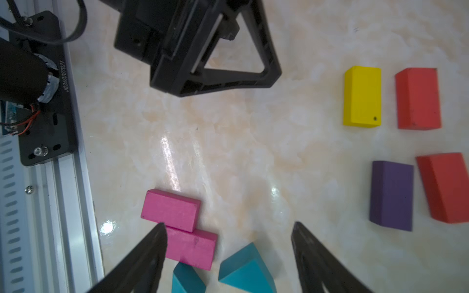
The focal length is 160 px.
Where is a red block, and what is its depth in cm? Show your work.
Pixel: (419, 116)
Endpoints: (416, 68), (419, 129)
Size in pixels = sqrt((419 - 416)^2 + (129 - 68)^2) = 61 px
True size: about 6.4 cm
Distance = focal length * true size / size in pixels = 160 * 6.4 / 61 = 16.8 cm
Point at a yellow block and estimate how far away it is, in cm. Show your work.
Pixel: (362, 105)
Endpoints: (361, 126), (364, 67)
Size in pixels = sqrt((364 - 361)^2 + (126 - 67)^2) = 59 px
True size: about 6.4 cm
Distance = focal length * true size / size in pixels = 160 * 6.4 / 59 = 17.4 cm
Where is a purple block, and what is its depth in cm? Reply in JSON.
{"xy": [391, 203], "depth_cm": 16.5}
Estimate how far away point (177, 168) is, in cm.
19.8
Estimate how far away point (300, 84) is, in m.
0.202
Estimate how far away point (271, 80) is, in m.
0.121
